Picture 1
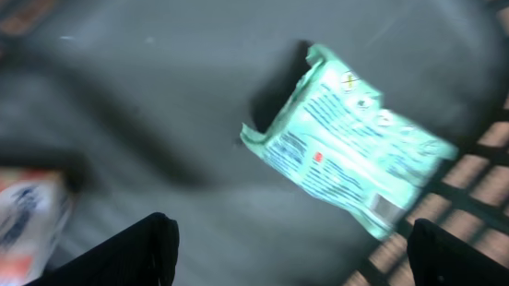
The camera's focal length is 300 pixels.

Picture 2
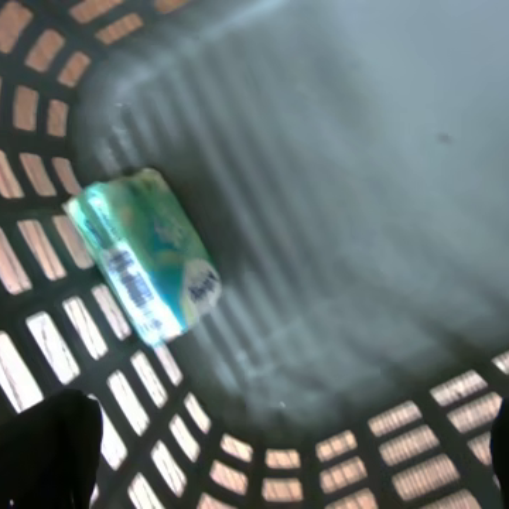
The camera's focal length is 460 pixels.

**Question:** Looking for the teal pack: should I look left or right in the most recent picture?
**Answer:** left

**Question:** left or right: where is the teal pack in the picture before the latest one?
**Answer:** right

